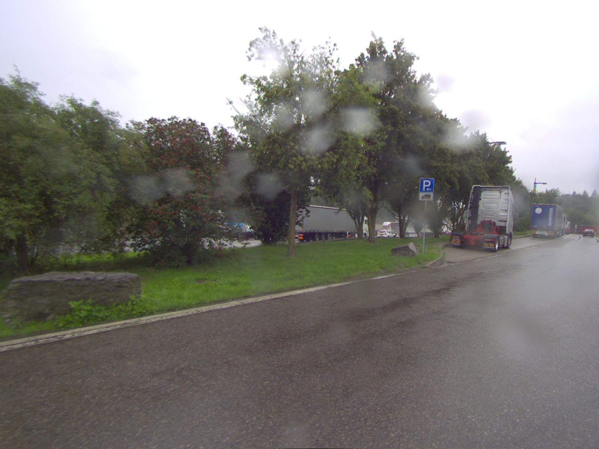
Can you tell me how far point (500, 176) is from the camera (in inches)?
1339

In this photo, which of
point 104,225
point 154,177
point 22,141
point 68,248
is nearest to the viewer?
point 22,141

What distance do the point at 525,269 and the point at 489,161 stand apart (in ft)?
60.3

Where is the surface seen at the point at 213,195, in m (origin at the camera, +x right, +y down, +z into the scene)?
(-2.43, -0.78, 10.70)

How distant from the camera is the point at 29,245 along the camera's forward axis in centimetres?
796

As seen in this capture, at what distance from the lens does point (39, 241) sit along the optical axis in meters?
7.31

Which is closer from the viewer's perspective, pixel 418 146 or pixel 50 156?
pixel 50 156

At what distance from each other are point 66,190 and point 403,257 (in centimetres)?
1011

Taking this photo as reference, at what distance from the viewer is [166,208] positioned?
9870mm

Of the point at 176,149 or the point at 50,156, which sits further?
the point at 176,149

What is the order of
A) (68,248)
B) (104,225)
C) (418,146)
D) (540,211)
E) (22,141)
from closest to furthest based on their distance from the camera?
(22,141), (68,248), (104,225), (418,146), (540,211)

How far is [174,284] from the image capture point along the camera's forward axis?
25.6ft

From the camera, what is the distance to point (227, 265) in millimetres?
10681

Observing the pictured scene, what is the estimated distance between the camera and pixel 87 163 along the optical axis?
8.34 metres

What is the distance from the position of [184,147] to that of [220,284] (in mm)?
4629

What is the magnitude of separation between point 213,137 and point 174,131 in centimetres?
121

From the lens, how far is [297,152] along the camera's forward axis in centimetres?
1174

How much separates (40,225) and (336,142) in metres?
7.92

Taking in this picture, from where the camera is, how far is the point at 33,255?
8.93 metres

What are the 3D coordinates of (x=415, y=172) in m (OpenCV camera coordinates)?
(6.05, -2.61, 18.94)

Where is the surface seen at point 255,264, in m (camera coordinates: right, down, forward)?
(-1.26, 1.12, 10.85)

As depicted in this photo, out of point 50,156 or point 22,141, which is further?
point 50,156

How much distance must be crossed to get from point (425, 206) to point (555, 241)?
69.5 feet
